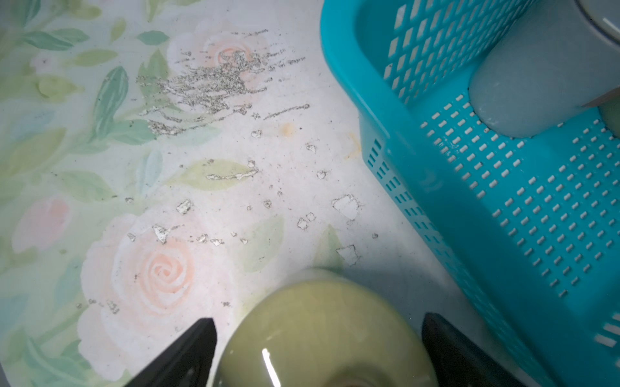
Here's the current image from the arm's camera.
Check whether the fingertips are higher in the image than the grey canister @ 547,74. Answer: no
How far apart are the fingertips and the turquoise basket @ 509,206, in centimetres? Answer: 18.3 centimetres
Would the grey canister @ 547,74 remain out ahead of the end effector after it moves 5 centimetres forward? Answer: yes
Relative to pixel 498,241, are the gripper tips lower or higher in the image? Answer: lower
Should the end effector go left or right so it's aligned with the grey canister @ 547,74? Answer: right
